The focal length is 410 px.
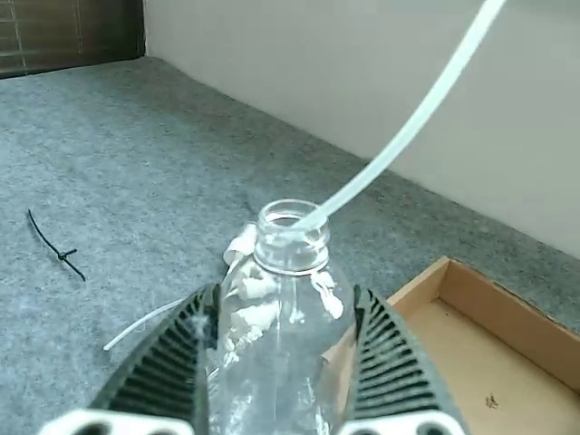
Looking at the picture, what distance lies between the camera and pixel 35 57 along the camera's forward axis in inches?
23.98

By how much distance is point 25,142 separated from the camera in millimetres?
442

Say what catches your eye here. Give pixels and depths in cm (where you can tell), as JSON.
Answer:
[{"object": "bottle", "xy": [276, 316], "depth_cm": 10.8}, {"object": "thin tube", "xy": [416, 121]}]

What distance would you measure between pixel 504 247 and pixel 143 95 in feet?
1.661

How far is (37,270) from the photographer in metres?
0.306

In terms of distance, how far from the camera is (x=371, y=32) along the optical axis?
46.0 cm

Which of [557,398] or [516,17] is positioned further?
[516,17]

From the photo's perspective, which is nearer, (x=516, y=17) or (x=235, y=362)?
(x=235, y=362)

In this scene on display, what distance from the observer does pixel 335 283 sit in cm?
11.2

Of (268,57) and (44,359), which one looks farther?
(268,57)

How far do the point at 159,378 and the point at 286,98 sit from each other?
20.54 inches

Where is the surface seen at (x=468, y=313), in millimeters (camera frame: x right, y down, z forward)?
(134, 76, 327)

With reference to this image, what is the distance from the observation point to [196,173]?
0.443 metres

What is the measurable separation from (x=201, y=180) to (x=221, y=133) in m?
0.116

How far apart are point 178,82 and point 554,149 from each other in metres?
0.521

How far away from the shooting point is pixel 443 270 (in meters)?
0.323

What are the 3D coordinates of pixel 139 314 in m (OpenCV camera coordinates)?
(-0.113, 0.068, 0.287)

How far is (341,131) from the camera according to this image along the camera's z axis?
1.757 feet
